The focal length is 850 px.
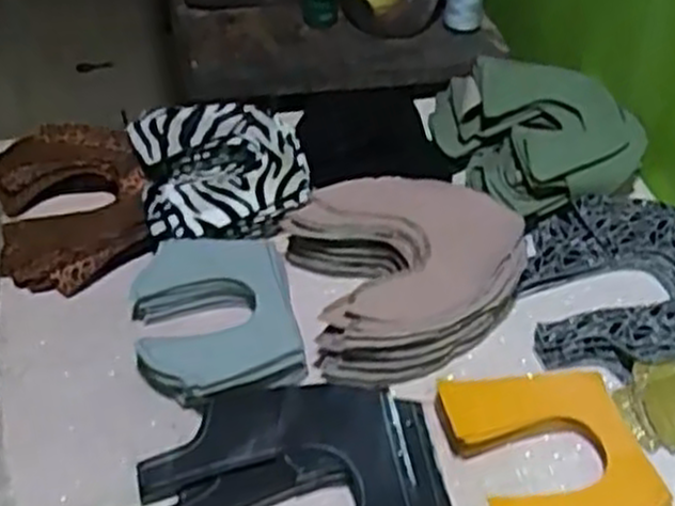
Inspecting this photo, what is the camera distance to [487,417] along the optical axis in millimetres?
596

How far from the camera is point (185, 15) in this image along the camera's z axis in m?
1.05

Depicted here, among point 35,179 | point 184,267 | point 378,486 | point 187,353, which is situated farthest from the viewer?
point 35,179

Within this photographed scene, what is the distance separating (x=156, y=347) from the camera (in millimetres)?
635

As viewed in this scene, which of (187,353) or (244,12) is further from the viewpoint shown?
(244,12)

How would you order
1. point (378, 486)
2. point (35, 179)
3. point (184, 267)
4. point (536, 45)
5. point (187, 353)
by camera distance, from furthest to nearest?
point (536, 45)
point (35, 179)
point (184, 267)
point (187, 353)
point (378, 486)

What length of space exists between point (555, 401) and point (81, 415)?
0.35 metres

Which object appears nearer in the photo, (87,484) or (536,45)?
(87,484)

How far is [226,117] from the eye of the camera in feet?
2.62

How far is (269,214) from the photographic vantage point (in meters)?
0.74

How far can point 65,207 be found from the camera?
31.04 inches

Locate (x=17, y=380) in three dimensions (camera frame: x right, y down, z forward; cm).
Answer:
(-23.9, 9.6, 64.7)

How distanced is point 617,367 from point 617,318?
39 millimetres

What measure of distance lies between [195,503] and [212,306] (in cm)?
18.4

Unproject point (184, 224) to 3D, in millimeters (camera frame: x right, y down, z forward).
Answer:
(-126, -23, 716)

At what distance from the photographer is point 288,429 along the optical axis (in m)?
0.58

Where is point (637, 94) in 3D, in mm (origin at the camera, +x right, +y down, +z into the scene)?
(293, -155, 831)

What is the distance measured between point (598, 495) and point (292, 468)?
20.6cm

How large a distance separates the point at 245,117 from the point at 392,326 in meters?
0.28

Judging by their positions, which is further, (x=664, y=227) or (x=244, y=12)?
(x=244, y=12)

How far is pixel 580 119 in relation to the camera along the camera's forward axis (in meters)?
0.79

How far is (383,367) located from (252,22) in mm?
552

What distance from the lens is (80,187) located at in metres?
0.79
